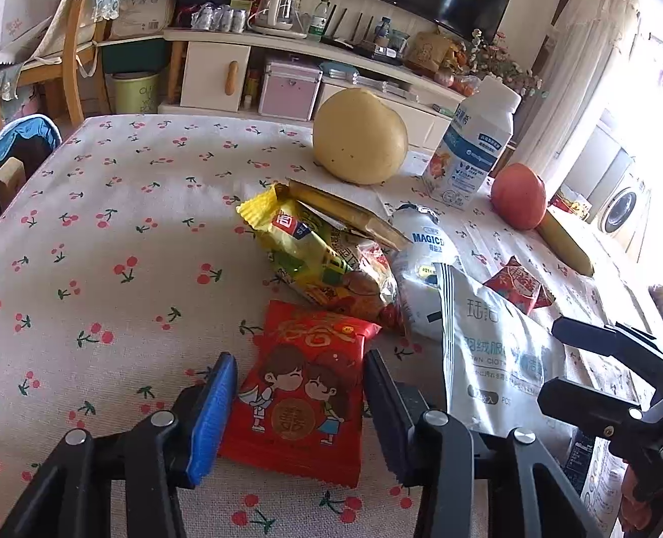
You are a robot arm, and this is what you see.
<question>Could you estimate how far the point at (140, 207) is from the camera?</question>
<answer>about 7 inches</answer>
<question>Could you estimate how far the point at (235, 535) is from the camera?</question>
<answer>about 3 inches</answer>
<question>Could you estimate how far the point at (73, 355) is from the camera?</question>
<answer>about 4 inches</answer>
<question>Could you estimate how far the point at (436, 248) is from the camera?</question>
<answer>about 8 inches</answer>
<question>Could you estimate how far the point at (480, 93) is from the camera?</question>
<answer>about 9 inches</answer>
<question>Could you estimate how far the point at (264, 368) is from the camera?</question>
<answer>about 4 inches</answer>
